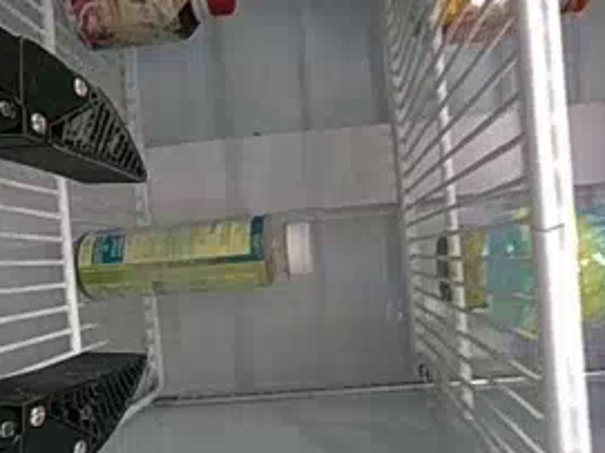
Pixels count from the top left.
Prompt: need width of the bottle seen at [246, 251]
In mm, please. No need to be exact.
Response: 49

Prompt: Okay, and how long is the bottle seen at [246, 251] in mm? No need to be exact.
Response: 176

